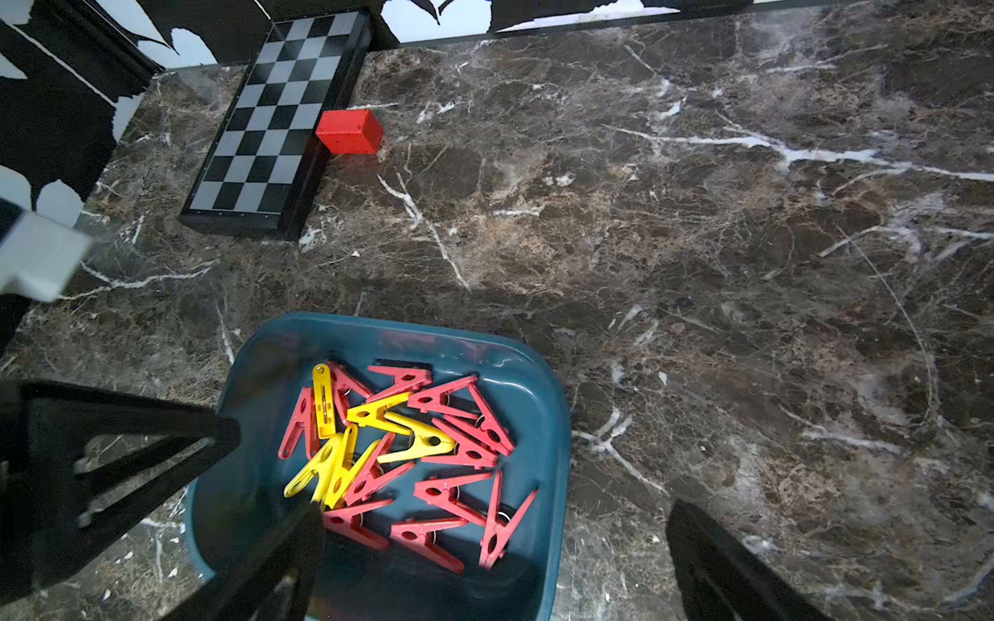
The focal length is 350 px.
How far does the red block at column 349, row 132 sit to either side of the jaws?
left 14.8cm
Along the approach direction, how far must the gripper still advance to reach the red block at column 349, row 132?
roughly 33.2cm
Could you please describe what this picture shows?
A blue-green plastic tub holding red and yellow clothespins sits on a dark marbled surface, with a black-and-grey checkered board and a small red block nearby and dark gripper parts at the edges.
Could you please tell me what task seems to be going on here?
The gripper seems to be handling or sorting clothespins in a tub.
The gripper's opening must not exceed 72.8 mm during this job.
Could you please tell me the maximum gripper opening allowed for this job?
72.8 mm
